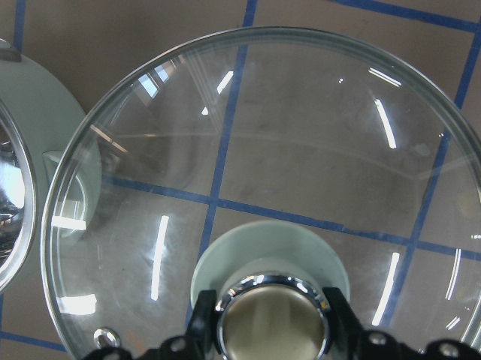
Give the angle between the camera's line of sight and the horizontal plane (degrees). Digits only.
78

